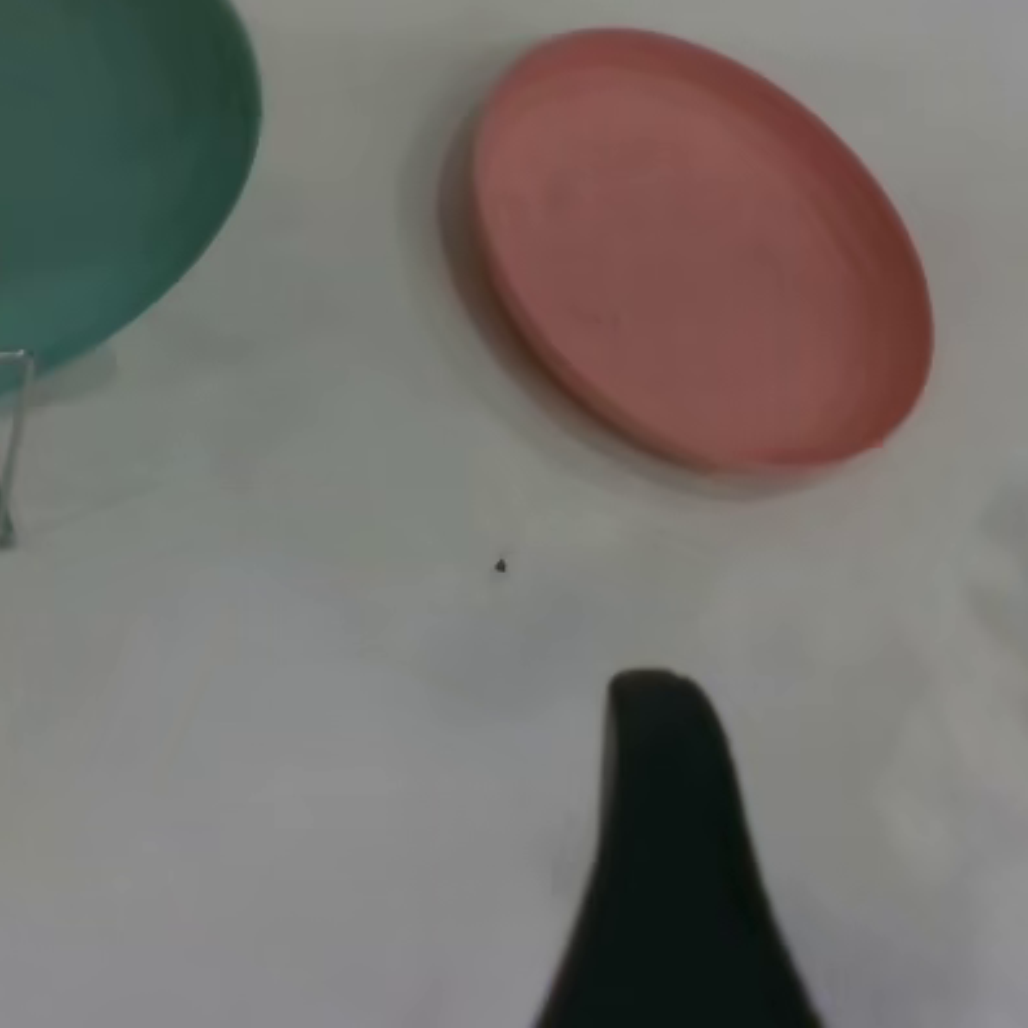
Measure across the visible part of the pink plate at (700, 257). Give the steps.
Physical span ≈ 19.5 cm
Edge pixels: (511, 71), (881, 441)
Span in pixels = √((881 - 511)² + (441 - 71)²) = 523 px
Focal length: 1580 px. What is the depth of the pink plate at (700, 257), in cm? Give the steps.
Depth = focal length × physical span / span in pixels = 1580 × 19.5 / 523 = 58.9 cm
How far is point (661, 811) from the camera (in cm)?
10.3
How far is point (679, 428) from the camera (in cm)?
56.4
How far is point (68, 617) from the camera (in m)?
0.45
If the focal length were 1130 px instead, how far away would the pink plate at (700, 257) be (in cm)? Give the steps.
Depth = focal length × physical span / span in pixels = 1130 × 19.5 / 523 = 42.1 cm
